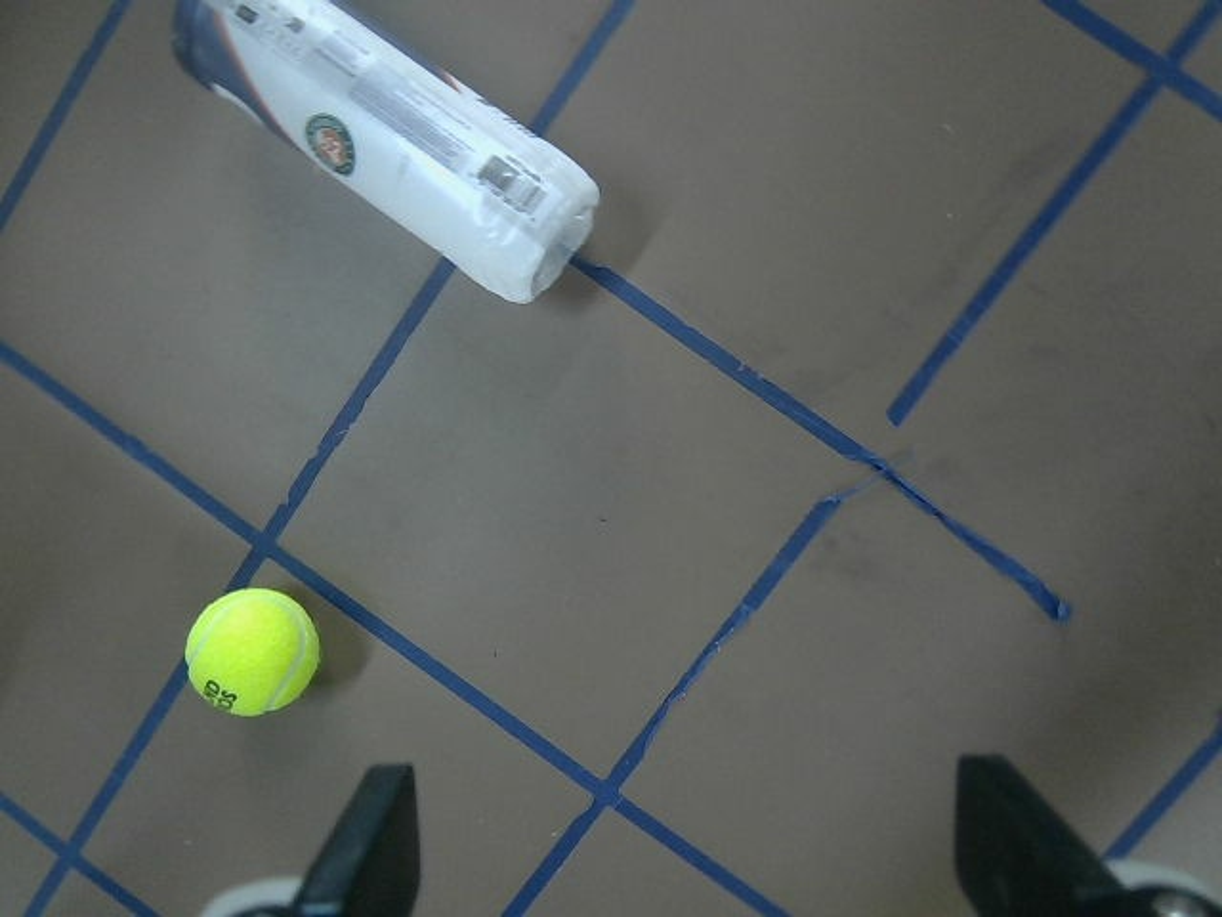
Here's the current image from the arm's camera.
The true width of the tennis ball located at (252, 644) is 0.066m.
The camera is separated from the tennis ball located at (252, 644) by 0.462m.
